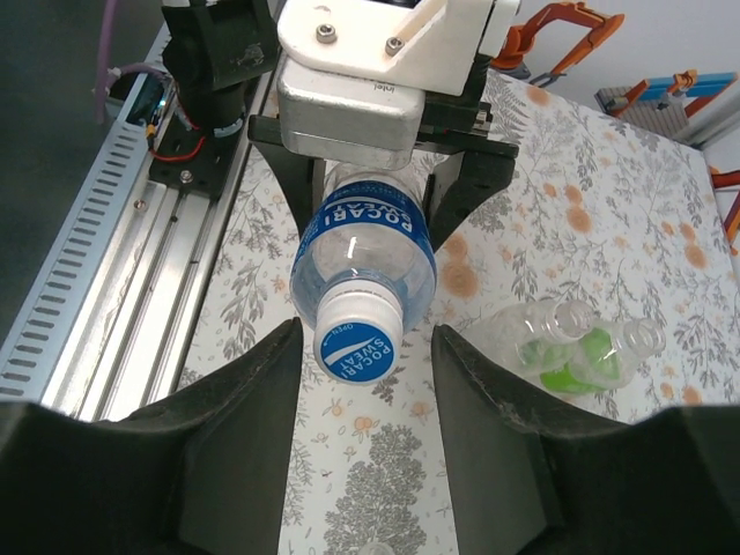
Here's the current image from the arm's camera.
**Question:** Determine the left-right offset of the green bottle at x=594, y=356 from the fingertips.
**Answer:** right: 0.186 m

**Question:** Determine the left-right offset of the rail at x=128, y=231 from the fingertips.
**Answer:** left: 0.224 m

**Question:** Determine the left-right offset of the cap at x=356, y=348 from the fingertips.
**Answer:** left: 0.003 m

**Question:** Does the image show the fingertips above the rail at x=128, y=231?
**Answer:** no

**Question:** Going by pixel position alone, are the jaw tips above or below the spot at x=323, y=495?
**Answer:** above

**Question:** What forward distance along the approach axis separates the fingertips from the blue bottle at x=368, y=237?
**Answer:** around 0.041 m

